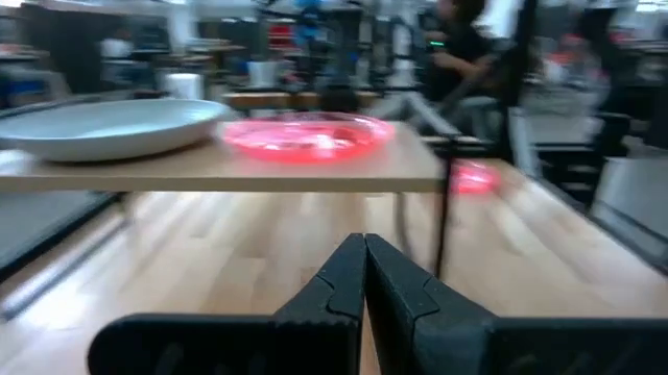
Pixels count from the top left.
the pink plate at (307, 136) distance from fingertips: 230 mm
